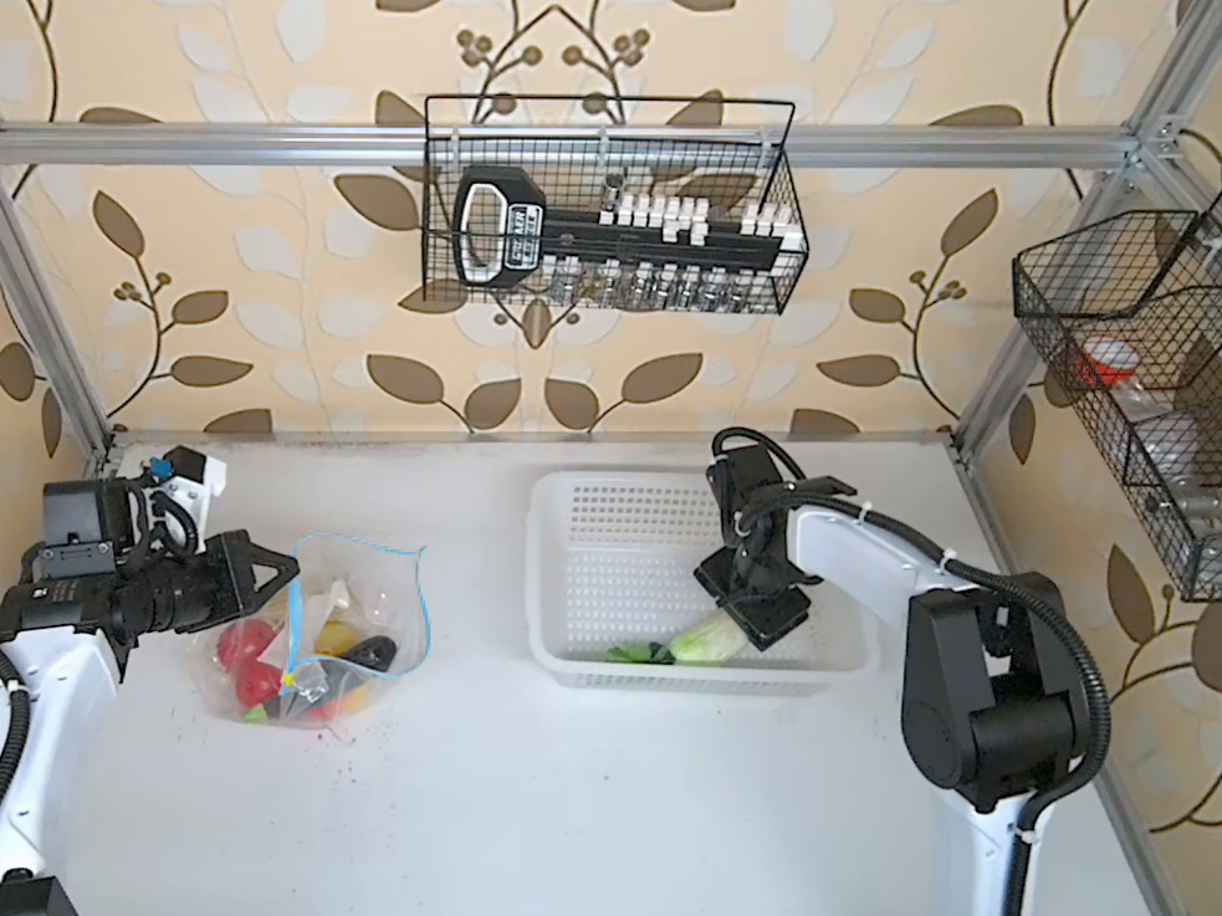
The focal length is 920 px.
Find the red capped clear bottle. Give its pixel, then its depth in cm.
(1111, 361), 81.8 cm
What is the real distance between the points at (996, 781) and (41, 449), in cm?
108.2
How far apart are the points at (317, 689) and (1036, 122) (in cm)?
90.6
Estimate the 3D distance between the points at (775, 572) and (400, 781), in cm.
42.9
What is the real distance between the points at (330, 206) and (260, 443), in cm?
34.8
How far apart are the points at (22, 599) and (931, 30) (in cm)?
92.9
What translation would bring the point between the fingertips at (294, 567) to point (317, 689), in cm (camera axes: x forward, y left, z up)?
1.9, -1.8, -11.1
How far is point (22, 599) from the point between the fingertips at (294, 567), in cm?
26.1
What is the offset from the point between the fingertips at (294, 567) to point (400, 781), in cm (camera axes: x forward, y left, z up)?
12.1, -8.5, -22.3
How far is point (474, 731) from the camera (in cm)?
96.1
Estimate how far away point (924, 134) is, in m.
0.93
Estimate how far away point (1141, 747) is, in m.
0.95
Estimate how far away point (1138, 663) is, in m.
0.96
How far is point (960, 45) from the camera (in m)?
0.88
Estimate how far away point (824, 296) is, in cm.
108.2
